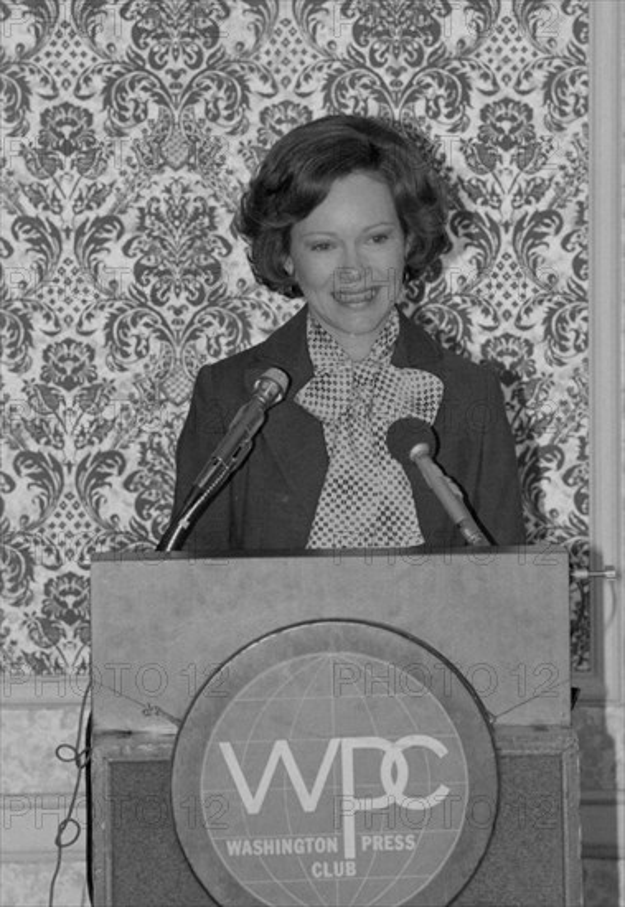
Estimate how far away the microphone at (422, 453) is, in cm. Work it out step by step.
Edge pixels: (407, 417), (471, 547)
Physical size across the view ≈ 16.3 cm
Apparent size = sqrt((471 - 407)^2 + (547 - 417)^2) = 145 px
Focal length ≈ 4120 px
Depth = focal length * physical size / apparent size = 4120 * 16.3 / 145 = 463.1 cm
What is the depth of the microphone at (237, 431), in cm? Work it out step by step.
Edge pixels: (279, 369), (199, 493)
Physical size across the view ≈ 16.9 cm
Apparent size = sqrt((279 - 199)^2 + (493 - 369)^2) = 148 px
Depth = focal length * physical size / apparent size = 4120 * 16.9 / 148 = 470.5 cm
